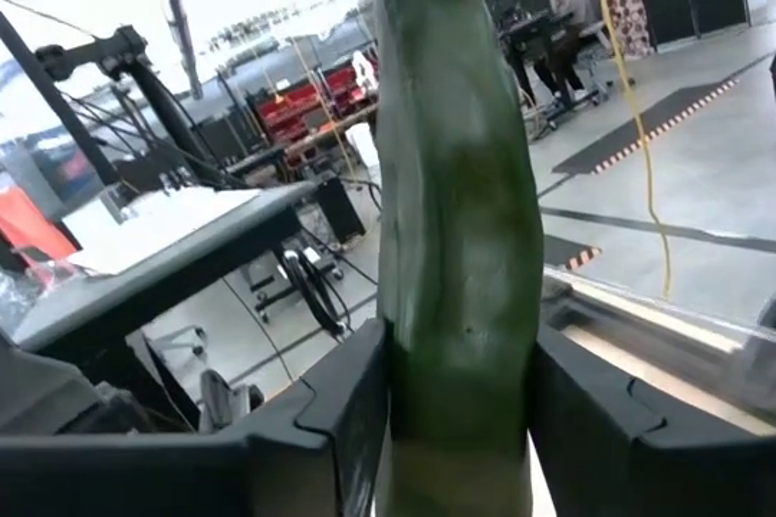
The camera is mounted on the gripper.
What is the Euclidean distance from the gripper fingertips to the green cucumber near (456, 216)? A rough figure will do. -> About 3 cm.
